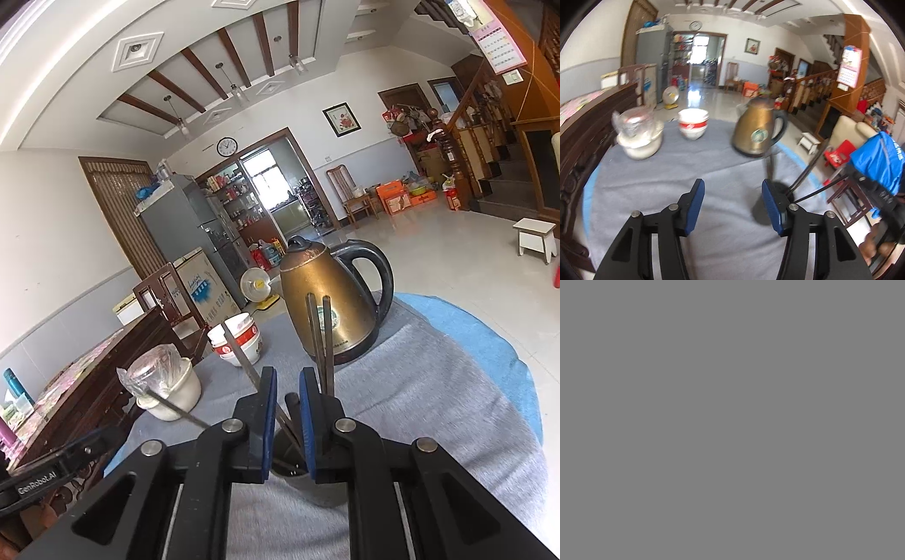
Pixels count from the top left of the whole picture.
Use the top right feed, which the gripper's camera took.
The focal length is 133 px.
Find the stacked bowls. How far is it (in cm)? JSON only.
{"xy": [693, 124], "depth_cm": 47.4}
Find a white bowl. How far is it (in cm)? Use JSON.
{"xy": [639, 136], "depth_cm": 33.6}
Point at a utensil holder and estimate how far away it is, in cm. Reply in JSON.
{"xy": [759, 211], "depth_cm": 27.9}
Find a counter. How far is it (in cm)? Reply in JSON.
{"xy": [646, 194], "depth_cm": 29.7}
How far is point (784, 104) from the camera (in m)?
2.960
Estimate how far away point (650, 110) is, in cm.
38.8
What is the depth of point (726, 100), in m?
3.175
